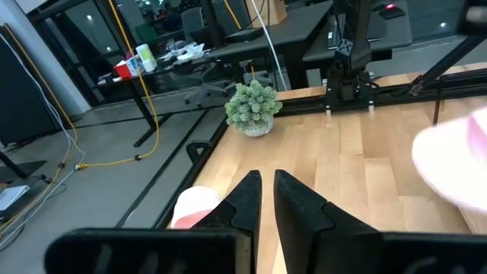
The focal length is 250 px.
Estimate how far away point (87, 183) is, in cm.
262.6
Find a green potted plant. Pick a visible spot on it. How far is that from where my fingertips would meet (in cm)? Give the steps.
Where the fingertips would meet: pixel (268, 182), depth ≈ 11.0 cm
Green potted plant: pixel (253, 106), depth ≈ 60.5 cm
Ahead = object depth − fingertip depth = 60.5 − 11.0 = 49.5 cm
Right of the fingertips ≈ 0.8 cm
Down from the fingertips ≈ -9.8 cm
Total distance = √(ahead² + right² + down²) = √(49.5² + 0.8² + (-9.8)²) = 50.5 cm
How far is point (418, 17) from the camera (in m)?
3.057
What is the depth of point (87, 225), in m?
2.032
